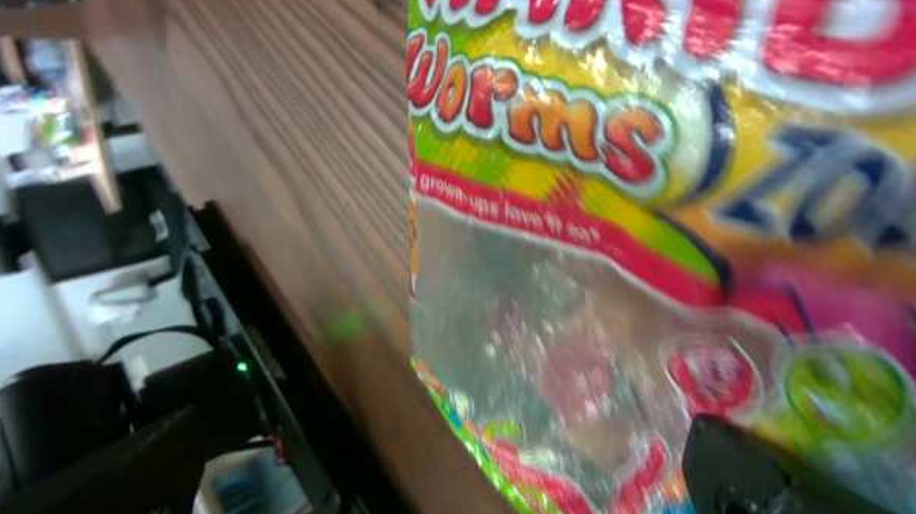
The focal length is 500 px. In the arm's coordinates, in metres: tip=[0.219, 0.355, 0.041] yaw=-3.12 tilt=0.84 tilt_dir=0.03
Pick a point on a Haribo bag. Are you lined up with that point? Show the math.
Haribo bag: pixel (676, 125)
Going straight down, the gripper lands at: (533, 376)
Error right in the image ≈ 0.023 m
Error up in the image ≈ 0.059 m
Image right, in the arm's axes = (cos(yaw), sin(yaw)) = (cos(-3.12), sin(-3.12)) = (-1.000, -0.022)
Image up, in the arm's axes = (-sin(yaw), cos(yaw)) = (0.022, -1.000)
Move = error right × image right + error up × image up = 0.023 × (-1.000, -0.022) + 0.059 × (0.022, -1.000) = (-0.022, -0.060) m
Target = tip + move = (0.219, 0.355) + (-0.022, -0.060) = (0.197, 0.295) m
Distance to move = √((-0.022)² + (-0.060)²) = 0.064 m
Lined up (within 0.02 m)? 0.064 ≥ 0.02, so no
